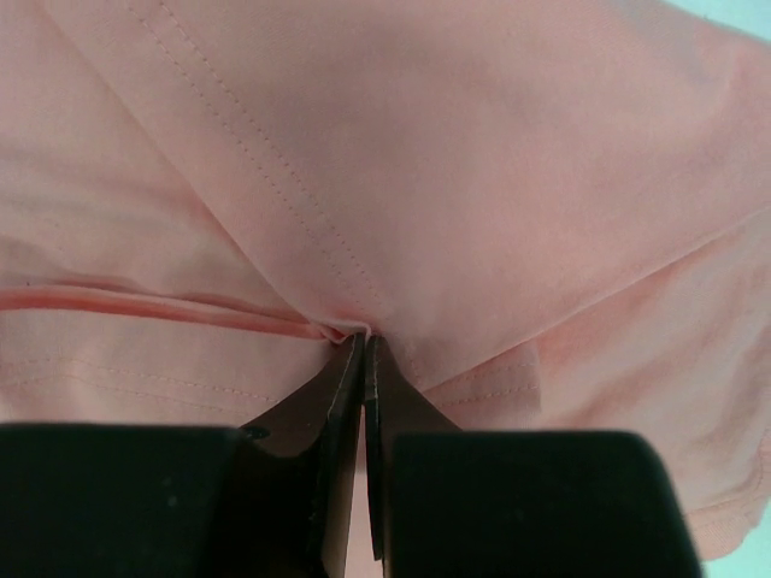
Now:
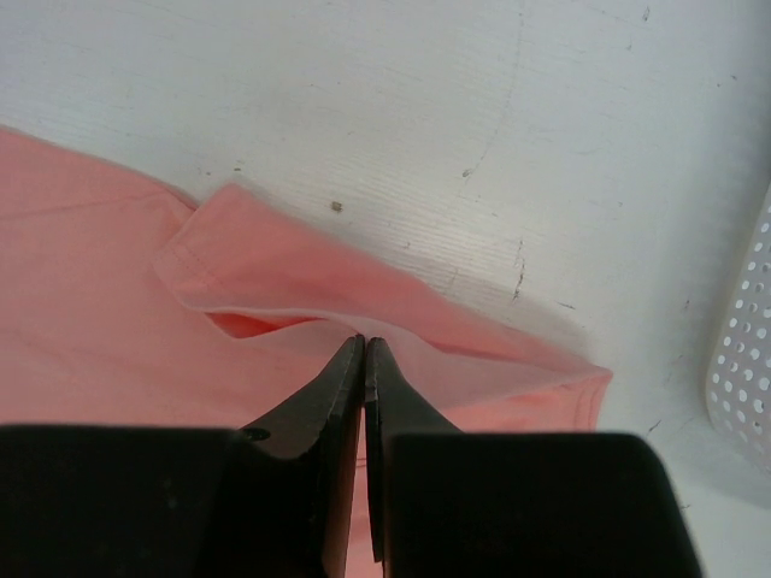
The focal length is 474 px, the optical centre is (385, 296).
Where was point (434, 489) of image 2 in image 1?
on the gripper
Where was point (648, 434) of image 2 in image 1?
out of view
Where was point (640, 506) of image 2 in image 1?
on the gripper
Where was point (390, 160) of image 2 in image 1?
out of view
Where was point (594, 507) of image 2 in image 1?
on the gripper
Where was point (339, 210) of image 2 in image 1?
out of view
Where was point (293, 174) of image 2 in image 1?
out of view
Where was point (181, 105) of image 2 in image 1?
out of view
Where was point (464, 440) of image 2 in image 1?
on the gripper
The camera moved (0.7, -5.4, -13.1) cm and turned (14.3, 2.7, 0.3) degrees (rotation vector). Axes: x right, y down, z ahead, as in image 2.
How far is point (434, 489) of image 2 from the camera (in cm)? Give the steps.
Match in image 1: it moves with the camera, so can't triangulate
Estimated depth ~ 3.3 cm
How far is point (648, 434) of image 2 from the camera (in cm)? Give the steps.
Match in image 1: out of view, so can't triangulate
Estimated depth ~ 29.0 cm
